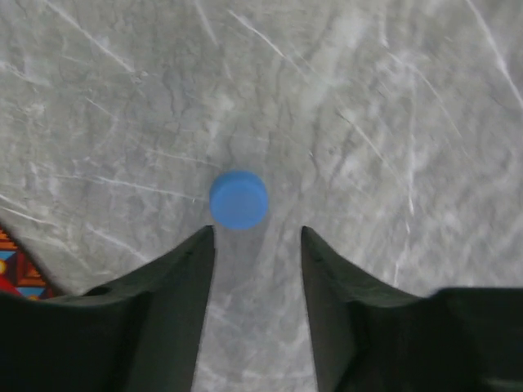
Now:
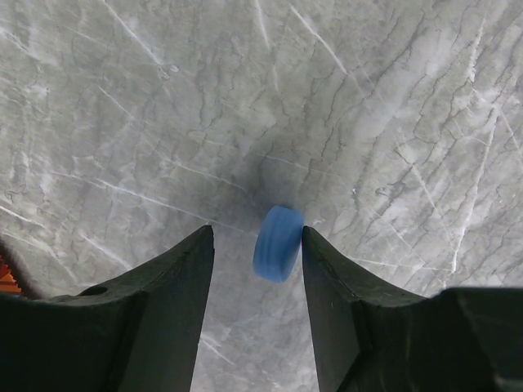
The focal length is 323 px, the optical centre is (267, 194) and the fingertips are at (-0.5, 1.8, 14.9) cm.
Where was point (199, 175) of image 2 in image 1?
[180, 160]
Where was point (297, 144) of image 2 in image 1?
[255, 121]
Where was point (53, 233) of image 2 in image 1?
[65, 229]
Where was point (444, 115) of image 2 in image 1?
[370, 78]
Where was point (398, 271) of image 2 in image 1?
[364, 220]
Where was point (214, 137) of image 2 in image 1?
[186, 125]
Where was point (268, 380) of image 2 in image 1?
[273, 340]
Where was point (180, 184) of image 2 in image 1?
[165, 170]
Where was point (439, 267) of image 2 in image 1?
[398, 210]
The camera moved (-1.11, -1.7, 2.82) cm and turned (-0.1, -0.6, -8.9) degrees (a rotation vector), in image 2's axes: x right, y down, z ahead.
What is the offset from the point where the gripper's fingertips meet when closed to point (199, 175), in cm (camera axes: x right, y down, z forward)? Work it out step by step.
In image 1: (180, 160)
Lens distortion: small
Without the rotation = (180, 160) rotated by (0.1, 0.6, 8.9) degrees = (190, 147)
Shift in y = 147 - 175 = -28 px
Pixels from centre = 147 - 194 = -47 px
Depth = (focal length × move down - pixels from centre × move ahead) / shift = (323 × (-1.7) - (-47) × 2.82) / (-28) = (-549.1 - (-132.54)) / (-28) = -416.56 / (-28) = 14.9 cm
Right of the camera = (x - centre x) × depth / focal length = (199 - 267) × 14.9 / 323 = -3.1 cm
Down from the camera = (y - centre y) × depth / focal length = (175 - 194) × 14.9 / 323 = -0.9 cm
From the fingertips = (right, down, depth) - fingertips = (-3.1, -0.9, 14.9) - (-0.5, 1.8, 14.9) = (-2.6, -2.7, 0.0) cm
Would the fingertips close on that exact spot? no
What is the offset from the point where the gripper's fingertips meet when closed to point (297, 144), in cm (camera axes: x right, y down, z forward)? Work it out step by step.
In image 1: (255, 121)
Lens distortion: small
Without the rotation = (255, 121) rotated by (0.1, 0.6, 8.9) degrees = (270, 120)
Shift in x = 270 - 297 = -27 px
Pixels from centre = 270 - 267 = 3 px
Depth = (focal length × move right - pixels from centre × move ahead) / shift = (323 × (-1.11) - 3 × 2.82) / (-27) = (-358.53 - 8.46) / (-27) = -366.99 / (-27) = 13.6 cm
Right of the camera = (x - centre x) × depth / focal length = (297 - 267) × 13.6 / 323 = 1.3 cm
Down from the camera = (y - centre y) × depth / focal length = (144 - 194) × 13.6 / 323 = -2.1 cm
From the fingertips = (right, down, depth) - fingertips = (1.3, -2.1, 13.6) - (-0.5, 1.8, 14.9) = (1.8, -3.9, -1.3) cm
Would the fingertips close on that exact spot? no
